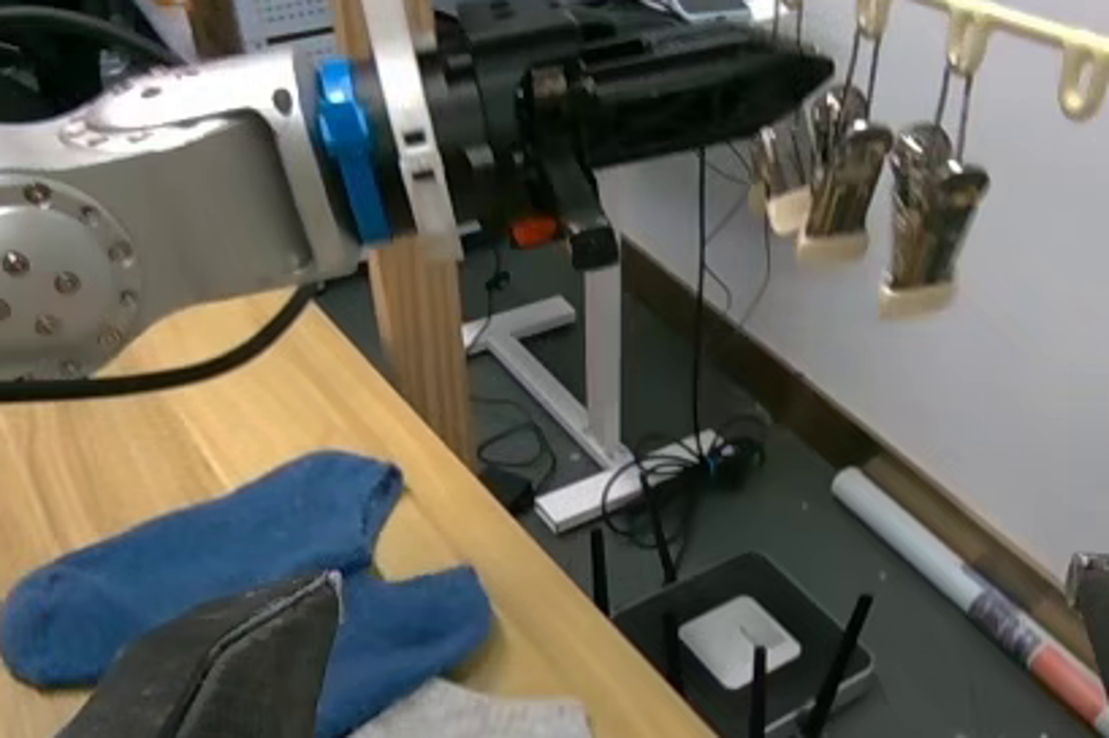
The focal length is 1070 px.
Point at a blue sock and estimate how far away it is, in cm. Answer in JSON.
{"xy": [313, 514], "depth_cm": 53.6}
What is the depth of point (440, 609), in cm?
49.2
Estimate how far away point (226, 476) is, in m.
0.589
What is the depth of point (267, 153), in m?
0.277
